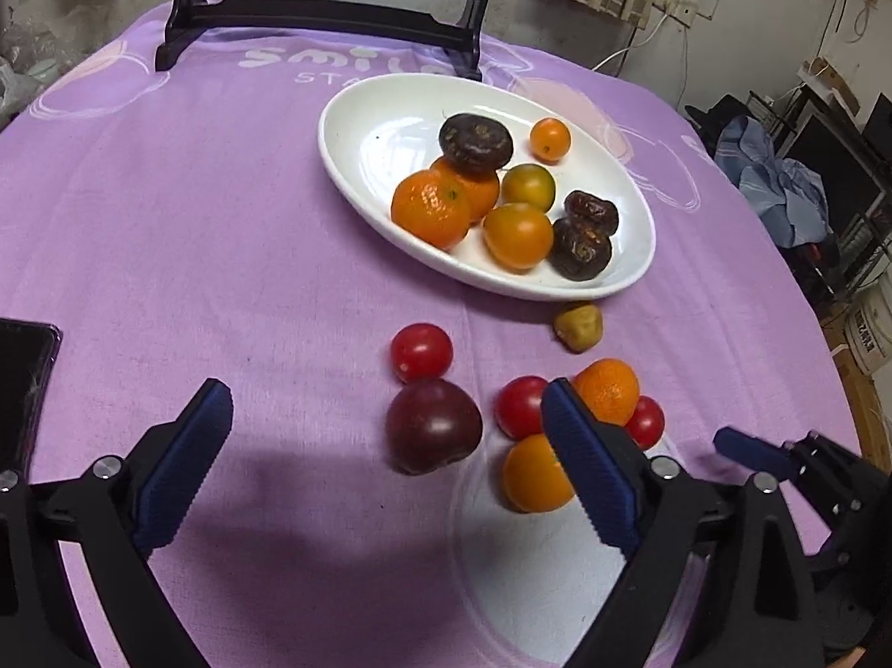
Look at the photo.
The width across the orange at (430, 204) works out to 4.3 centimeters.
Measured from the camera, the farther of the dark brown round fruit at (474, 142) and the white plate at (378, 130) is the white plate.
